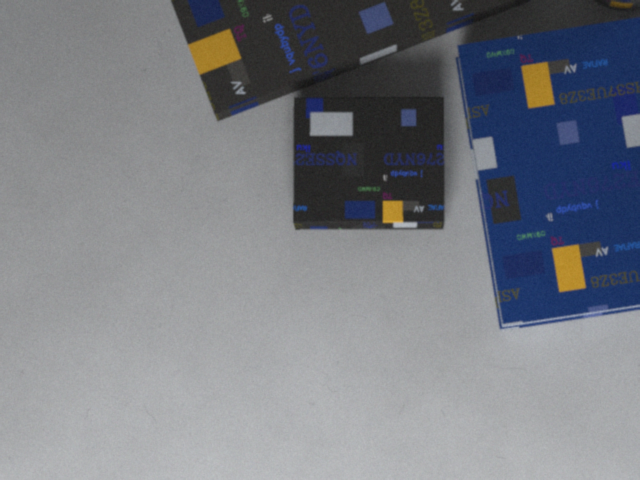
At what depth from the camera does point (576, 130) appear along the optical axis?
3.853ft

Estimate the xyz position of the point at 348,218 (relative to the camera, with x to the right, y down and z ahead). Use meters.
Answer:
(0.017, -0.013, 1.174)

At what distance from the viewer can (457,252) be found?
1198 mm

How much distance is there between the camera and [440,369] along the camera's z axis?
1.188m

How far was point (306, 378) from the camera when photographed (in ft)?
3.904

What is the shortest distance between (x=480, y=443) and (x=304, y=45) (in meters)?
0.261

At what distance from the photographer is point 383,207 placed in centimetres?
117.4

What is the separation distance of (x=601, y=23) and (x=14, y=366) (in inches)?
16.08

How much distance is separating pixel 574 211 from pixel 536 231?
0.083ft

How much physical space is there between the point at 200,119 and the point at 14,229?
0.433ft

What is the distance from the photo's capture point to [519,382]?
1.186m

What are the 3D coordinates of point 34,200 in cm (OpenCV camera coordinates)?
(-17.5, -2.4, 121.1)

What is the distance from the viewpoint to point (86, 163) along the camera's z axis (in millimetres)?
1213

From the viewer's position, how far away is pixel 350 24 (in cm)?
119.8
